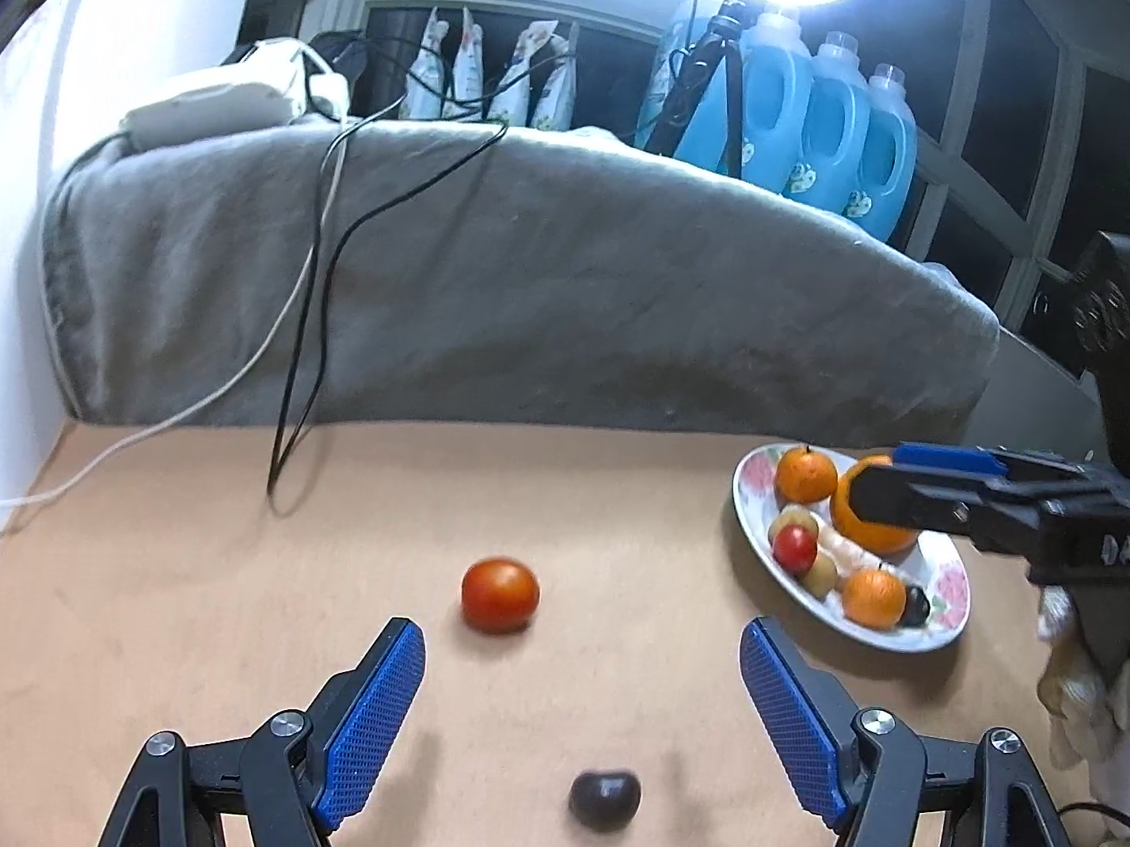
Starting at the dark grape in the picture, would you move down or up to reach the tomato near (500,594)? Up
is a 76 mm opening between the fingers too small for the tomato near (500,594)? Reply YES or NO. NO
